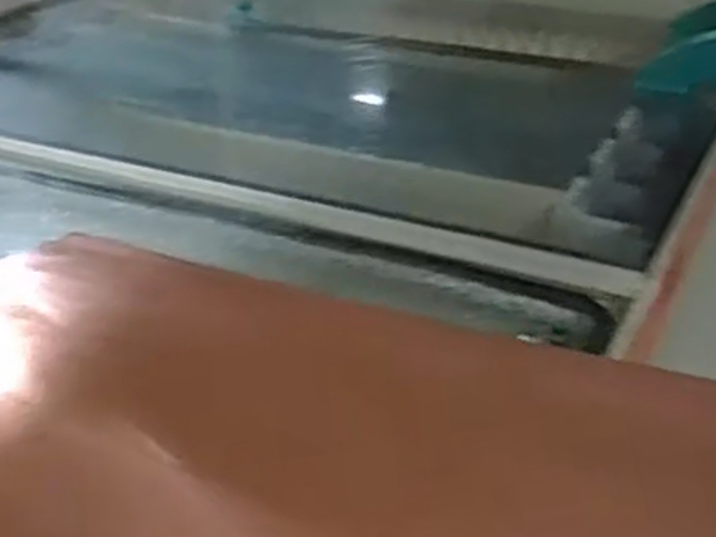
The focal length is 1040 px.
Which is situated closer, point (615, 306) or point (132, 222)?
point (615, 306)

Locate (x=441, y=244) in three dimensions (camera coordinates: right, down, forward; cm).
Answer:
(6.5, -1.9, 80.6)

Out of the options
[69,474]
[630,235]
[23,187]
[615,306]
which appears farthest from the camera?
[23,187]

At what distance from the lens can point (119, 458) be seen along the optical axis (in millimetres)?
523

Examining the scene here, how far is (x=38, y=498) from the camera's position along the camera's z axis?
52.1cm

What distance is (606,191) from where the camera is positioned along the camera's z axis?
1.030m

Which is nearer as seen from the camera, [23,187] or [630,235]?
[630,235]

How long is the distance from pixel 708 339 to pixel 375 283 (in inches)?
14.83

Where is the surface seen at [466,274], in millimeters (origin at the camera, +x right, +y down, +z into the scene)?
(80, 3, 774)

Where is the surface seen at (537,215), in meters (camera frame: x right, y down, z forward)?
(0.153, -0.046, 0.887)

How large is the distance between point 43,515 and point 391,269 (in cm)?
34.7

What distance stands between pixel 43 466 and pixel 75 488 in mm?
30

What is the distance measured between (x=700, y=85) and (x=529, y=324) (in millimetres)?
445

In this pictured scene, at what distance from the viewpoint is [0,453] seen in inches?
21.77

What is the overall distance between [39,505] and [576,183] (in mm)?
596

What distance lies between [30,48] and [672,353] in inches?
34.40

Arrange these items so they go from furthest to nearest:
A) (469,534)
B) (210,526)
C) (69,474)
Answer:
(69,474)
(210,526)
(469,534)

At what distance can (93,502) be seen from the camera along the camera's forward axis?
0.509m

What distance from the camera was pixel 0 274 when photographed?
0.719 m

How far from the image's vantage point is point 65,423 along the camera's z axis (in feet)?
1.825

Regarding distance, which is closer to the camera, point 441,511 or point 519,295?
point 441,511

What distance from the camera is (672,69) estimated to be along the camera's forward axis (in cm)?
104.4

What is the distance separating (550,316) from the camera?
724 millimetres
